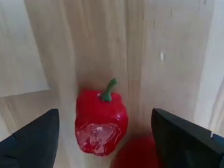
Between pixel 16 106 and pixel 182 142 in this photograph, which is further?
pixel 16 106

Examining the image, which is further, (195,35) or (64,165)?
(64,165)

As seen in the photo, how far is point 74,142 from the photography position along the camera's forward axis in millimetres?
133

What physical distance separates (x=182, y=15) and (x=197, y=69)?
3.4 centimetres

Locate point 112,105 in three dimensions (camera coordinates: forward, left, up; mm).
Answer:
(106, 0, -11)

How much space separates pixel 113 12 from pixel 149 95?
5.4cm

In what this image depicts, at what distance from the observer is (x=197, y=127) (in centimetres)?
8.6

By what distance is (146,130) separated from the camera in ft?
0.46

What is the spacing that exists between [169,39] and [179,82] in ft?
0.09

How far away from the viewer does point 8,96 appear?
0.11 m

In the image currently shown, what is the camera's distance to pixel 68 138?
0.427 ft

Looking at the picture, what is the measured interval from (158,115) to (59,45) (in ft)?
0.20

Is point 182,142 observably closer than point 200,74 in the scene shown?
Yes

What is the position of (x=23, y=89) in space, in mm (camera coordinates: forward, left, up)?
(106, 48, -3)

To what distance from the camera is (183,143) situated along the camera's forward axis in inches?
3.15

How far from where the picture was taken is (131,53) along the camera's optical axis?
0.11 m

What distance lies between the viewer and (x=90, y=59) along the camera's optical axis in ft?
0.34
